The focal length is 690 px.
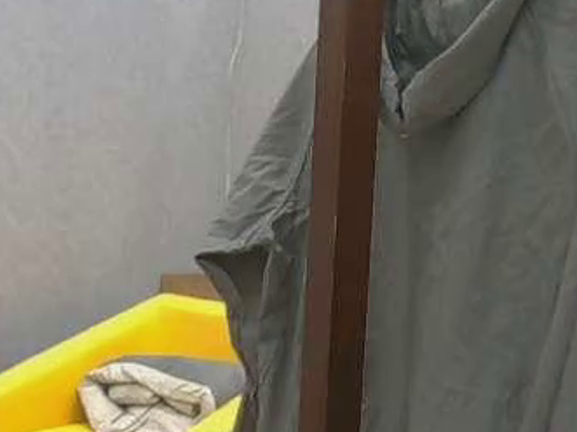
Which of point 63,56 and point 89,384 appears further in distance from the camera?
point 63,56

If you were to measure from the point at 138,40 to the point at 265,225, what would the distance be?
6.092 ft

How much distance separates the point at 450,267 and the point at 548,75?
148mm

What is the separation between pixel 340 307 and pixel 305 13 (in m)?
2.155

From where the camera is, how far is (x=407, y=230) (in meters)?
0.565

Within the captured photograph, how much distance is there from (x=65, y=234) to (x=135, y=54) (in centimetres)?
64.5

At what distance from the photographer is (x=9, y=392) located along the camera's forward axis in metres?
1.748

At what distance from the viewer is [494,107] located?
1.606 ft

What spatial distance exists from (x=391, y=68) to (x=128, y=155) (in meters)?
1.933

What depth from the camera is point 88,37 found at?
227.0cm

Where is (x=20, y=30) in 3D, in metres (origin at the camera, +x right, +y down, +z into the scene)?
(-0.763, -0.525, 2.104)

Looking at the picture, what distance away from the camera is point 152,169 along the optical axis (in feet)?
8.091

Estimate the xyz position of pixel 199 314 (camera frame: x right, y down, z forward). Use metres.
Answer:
(-0.261, 0.295, 2.056)

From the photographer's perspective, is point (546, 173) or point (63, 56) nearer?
point (546, 173)

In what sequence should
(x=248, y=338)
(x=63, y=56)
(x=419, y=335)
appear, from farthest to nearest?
(x=63, y=56)
(x=248, y=338)
(x=419, y=335)

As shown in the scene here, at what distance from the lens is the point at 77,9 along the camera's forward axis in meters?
2.237

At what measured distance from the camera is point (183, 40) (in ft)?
8.393

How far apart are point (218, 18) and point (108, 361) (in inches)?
54.04

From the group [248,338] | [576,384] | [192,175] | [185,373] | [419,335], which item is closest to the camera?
[576,384]

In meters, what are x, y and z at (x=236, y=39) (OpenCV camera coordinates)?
(-0.192, -0.671, 2.751)

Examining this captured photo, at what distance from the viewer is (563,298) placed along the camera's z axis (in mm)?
412

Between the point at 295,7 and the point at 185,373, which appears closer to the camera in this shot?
the point at 185,373

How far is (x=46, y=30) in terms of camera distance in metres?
2.164
